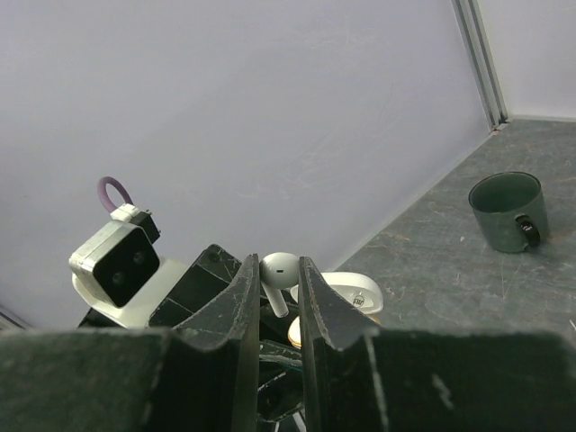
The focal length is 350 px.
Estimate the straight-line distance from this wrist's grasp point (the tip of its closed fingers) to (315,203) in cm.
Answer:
57.8

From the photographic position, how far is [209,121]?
1.966 feet

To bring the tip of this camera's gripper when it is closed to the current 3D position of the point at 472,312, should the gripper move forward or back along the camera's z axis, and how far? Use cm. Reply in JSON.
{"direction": "forward", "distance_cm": 33.0}

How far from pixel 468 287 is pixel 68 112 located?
0.646 metres

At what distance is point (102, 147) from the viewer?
550 mm

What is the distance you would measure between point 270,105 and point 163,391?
0.635 m

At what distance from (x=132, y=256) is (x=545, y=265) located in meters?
0.516

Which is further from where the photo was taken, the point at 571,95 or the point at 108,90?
the point at 571,95

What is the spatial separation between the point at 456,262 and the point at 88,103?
2.033 ft

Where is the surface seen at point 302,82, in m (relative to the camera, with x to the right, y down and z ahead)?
(0.030, -0.244, 0.638)

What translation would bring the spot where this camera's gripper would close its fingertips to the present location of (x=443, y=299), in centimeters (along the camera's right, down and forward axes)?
(23.4, 10.2, 36.9)

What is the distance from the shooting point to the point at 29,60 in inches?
19.12

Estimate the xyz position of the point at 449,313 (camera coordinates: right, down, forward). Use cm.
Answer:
(23.2, 13.8, 49.6)

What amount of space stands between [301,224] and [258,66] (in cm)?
31.1

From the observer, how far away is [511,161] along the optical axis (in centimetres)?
66.0

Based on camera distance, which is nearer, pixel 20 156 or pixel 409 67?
pixel 20 156

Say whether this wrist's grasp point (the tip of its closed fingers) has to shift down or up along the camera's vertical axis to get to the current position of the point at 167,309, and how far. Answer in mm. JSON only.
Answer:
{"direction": "down", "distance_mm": 35}

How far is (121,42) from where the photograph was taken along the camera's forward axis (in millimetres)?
518

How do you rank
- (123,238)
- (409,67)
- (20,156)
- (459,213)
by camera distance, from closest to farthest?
1. (123,238)
2. (20,156)
3. (459,213)
4. (409,67)

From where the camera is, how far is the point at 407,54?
0.696 metres

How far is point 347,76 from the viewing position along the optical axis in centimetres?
66.5

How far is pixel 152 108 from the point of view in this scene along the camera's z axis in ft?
1.838

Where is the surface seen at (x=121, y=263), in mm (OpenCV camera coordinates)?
(-98, 28, 209)

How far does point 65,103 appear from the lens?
0.516m

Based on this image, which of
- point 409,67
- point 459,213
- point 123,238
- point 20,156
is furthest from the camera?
point 409,67

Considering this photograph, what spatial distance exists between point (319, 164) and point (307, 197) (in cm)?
7.0

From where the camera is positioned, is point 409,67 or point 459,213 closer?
point 459,213
